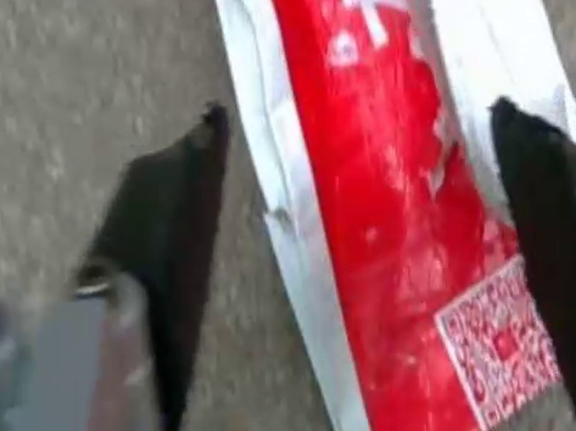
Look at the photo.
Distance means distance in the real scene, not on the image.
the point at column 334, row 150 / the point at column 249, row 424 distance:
2.2 inches
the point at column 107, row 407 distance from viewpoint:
2.8 inches
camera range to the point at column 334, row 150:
5.8 inches
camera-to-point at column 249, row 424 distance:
6.1 inches
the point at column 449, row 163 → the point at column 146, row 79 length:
3.3 inches
